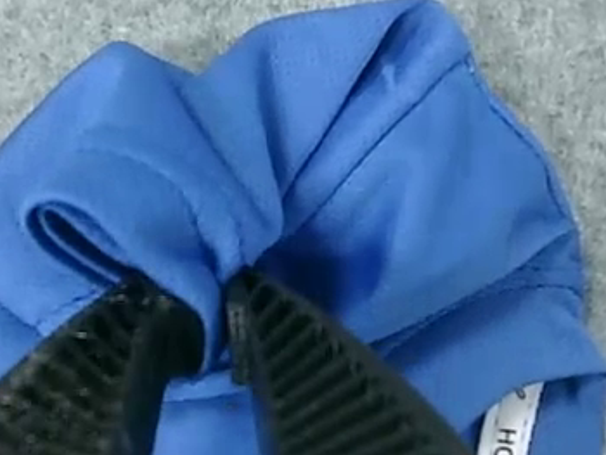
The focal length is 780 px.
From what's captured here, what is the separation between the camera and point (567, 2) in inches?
7.34

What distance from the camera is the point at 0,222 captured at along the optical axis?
140 mm

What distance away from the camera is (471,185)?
158mm

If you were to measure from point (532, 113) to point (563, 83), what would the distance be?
0.034ft

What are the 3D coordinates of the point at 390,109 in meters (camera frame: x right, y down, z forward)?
(0.017, -0.023, 0.156)

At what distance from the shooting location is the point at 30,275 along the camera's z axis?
139 mm

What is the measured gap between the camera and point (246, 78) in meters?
0.152

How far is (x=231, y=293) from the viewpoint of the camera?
0.133 metres

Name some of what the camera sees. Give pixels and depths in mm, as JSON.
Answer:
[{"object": "blue shirt", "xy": [359, 149], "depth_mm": 155}]

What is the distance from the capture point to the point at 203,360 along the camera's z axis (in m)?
0.132

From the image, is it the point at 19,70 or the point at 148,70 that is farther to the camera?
the point at 19,70

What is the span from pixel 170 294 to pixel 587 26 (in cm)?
11.9

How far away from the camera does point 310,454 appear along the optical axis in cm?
9.5

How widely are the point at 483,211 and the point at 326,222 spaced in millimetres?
30

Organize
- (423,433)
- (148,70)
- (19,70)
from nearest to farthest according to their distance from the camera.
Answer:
(423,433) < (148,70) < (19,70)

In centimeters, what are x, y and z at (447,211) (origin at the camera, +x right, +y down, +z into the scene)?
(2.8, -0.3, 15.5)

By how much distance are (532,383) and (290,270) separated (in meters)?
0.050

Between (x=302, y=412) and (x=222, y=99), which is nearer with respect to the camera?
(x=302, y=412)
